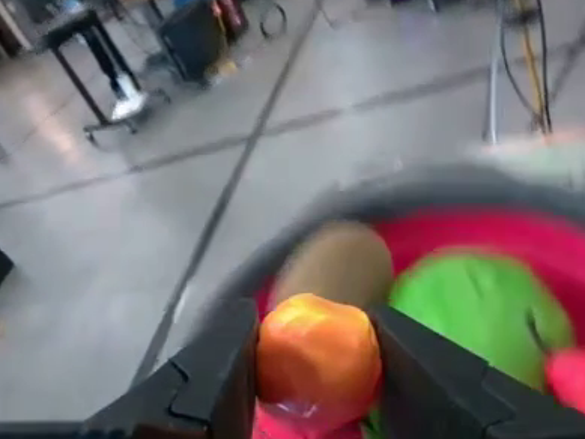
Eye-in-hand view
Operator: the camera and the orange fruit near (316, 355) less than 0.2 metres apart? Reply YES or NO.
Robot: YES
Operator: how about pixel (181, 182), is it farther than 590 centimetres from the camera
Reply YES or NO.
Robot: NO
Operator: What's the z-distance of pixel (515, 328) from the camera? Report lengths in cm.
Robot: Looks like 17.4 centimetres.
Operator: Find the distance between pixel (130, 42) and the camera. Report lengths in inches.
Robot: Around 165.7 inches.
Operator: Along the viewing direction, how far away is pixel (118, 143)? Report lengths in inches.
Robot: Approximately 146.4 inches.
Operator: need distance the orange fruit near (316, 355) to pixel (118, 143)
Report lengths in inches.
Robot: Straight line: 154.5 inches.
